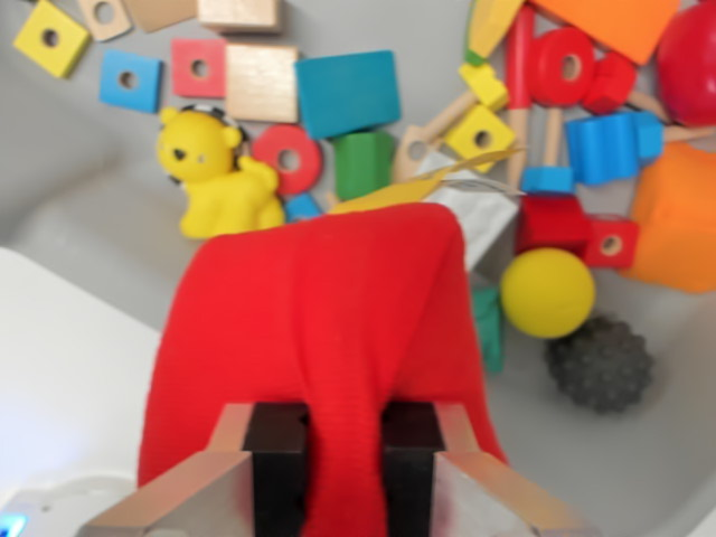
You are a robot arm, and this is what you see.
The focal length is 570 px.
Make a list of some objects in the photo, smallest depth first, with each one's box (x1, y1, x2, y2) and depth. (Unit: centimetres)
- blue wooden block: [295, 50, 401, 140]; 34.6 cm
- yellow toy lion: [157, 107, 285, 238]; 35.4 cm
- yellow wooden block: [459, 63, 509, 112]; 35.5 cm
- red wooden block: [528, 28, 595, 106]; 35.8 cm
- natural wooden cube: [226, 44, 299, 123]; 36.1 cm
- green wooden block: [332, 131, 395, 200]; 36.1 cm
- orange block: [622, 143, 716, 293]; 36.4 cm
- yellow ball: [501, 248, 596, 339]; 37.0 cm
- yellow wooden block: [13, 0, 91, 77]; 37.3 cm
- yellow wooden block: [444, 104, 516, 173]; 37.3 cm
- blue wooden block: [521, 167, 575, 195]; 37.4 cm
- red wooden block: [171, 39, 226, 98]; 37.6 cm
- blue wooden block: [100, 49, 162, 113]; 37.7 cm
- red wooden block: [252, 124, 323, 195]; 37.9 cm
- dark gray spiky ball: [546, 317, 653, 414]; 38.3 cm
- red wooden block: [516, 196, 591, 255]; 38.5 cm
- red wooden block: [581, 215, 640, 268]; 39.4 cm
- blue wooden block: [284, 194, 323, 223]; 39.5 cm

